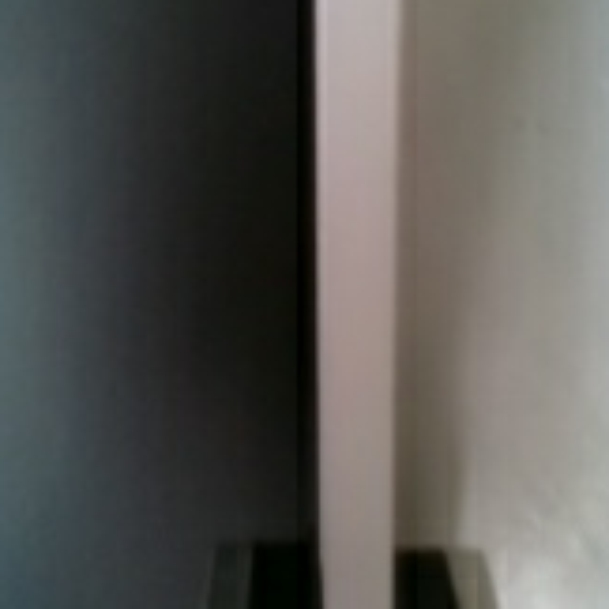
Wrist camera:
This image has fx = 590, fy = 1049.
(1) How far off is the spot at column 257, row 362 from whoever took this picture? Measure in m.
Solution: 0.101
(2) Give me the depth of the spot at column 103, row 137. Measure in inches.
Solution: 3.8
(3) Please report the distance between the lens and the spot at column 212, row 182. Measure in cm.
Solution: 9.8
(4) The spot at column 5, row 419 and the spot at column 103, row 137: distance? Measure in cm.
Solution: 3.6
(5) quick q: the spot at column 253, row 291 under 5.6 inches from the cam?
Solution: yes
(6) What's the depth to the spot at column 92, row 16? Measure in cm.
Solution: 9.4
